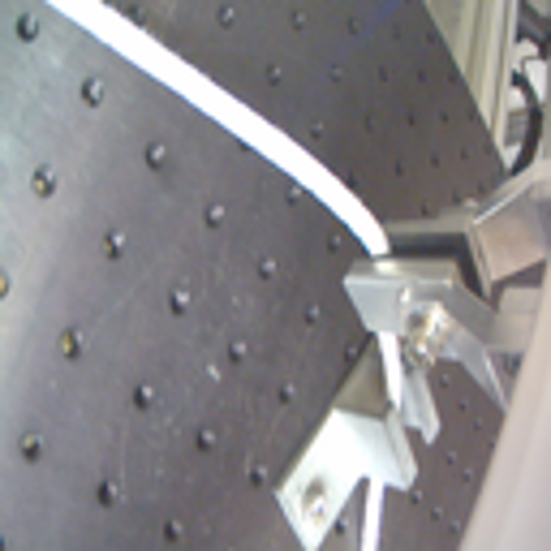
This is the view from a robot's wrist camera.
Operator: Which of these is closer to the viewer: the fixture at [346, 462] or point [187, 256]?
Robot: Point [187, 256].
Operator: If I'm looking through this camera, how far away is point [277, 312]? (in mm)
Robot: 164mm.
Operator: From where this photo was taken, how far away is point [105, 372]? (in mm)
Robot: 125mm.
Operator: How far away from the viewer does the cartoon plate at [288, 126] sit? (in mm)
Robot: Cartoon plate not found.
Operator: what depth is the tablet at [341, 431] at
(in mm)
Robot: Tablet not visible.
